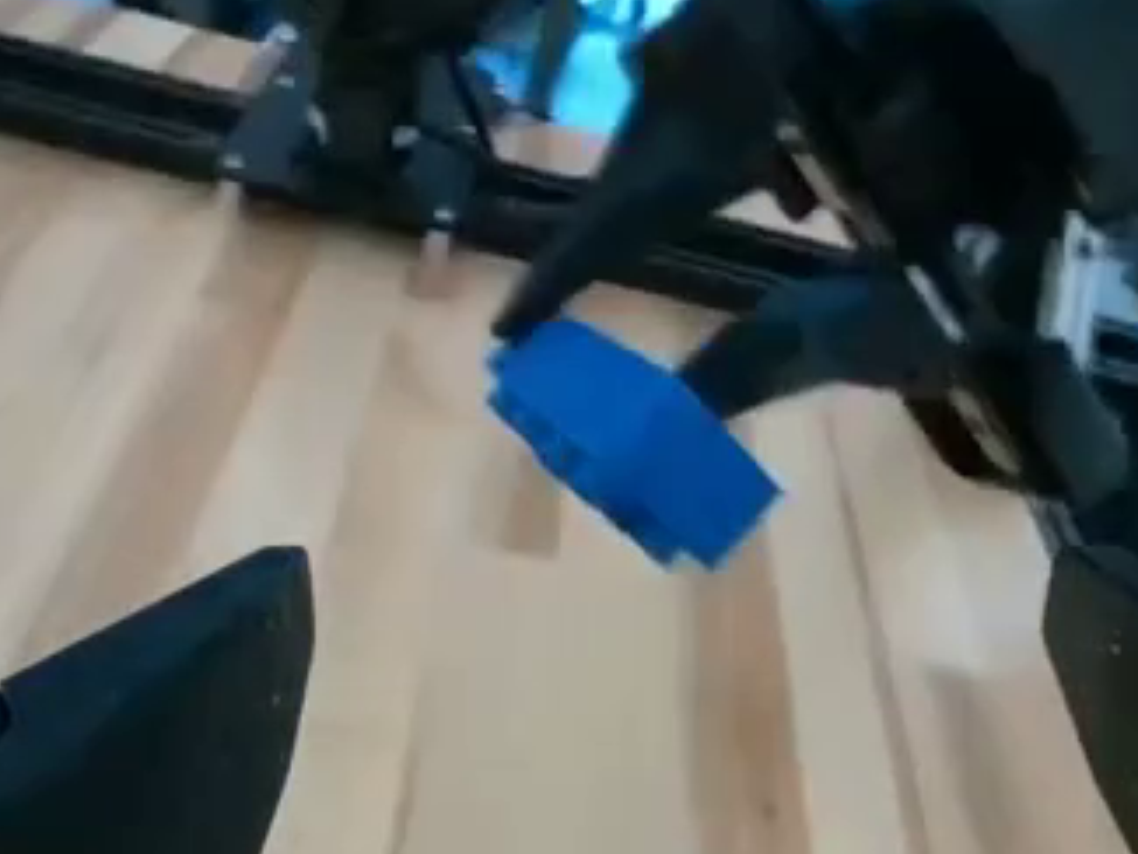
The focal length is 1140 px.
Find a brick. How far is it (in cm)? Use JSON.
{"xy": [635, 446], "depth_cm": 18.9}
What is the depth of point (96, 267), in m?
0.51
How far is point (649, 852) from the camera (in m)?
0.35
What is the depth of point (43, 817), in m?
0.06
